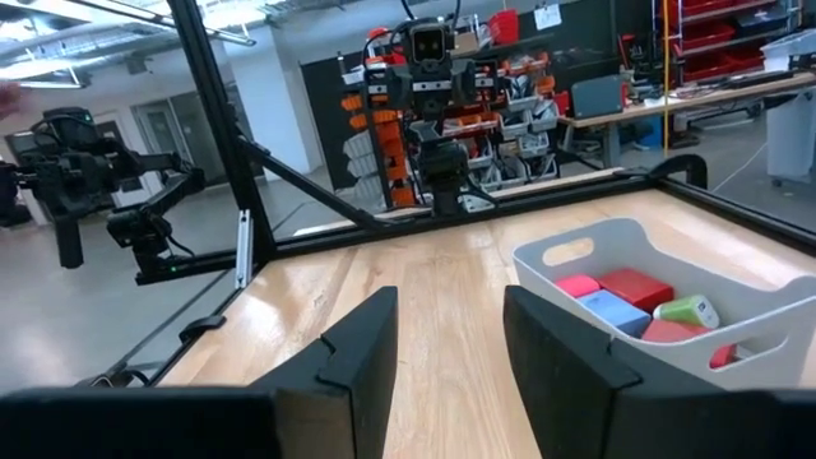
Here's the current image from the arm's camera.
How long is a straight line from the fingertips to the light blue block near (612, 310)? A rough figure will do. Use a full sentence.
The straight-line distance between the gripper tips and the light blue block near (612, 310) is 31 centimetres.
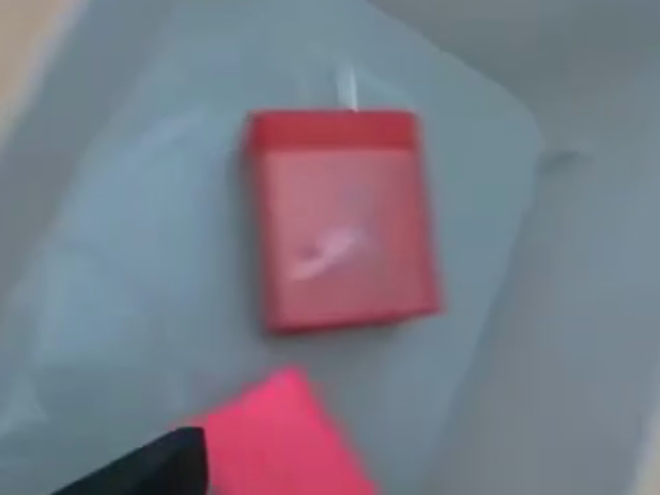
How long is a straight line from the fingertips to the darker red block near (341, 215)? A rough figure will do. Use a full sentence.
The straight-line distance between the gripper tips and the darker red block near (341, 215) is 8 centimetres.
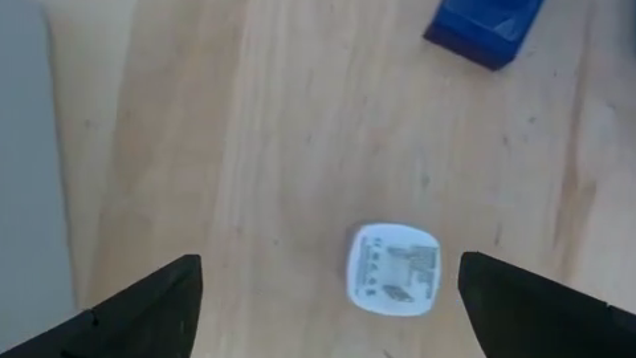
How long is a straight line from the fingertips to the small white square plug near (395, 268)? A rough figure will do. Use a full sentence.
The straight-line distance between the gripper tips and the small white square plug near (395, 268) is 4 centimetres.
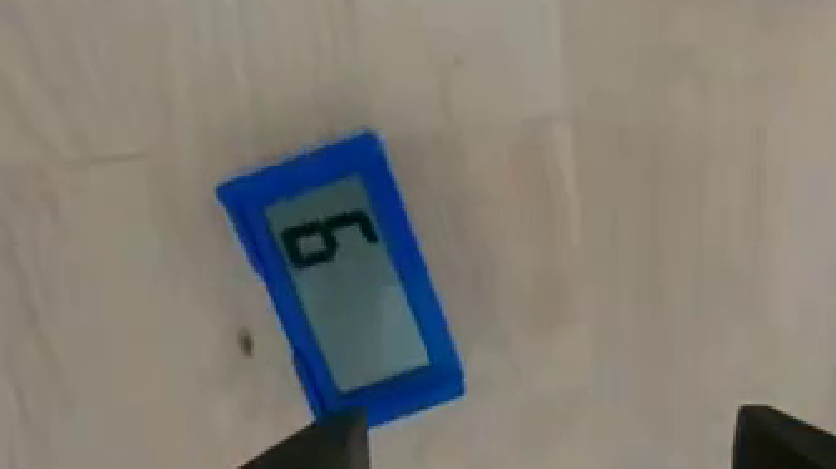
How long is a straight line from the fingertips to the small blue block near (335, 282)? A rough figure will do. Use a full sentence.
The straight-line distance between the gripper tips and the small blue block near (335, 282) is 8 centimetres.
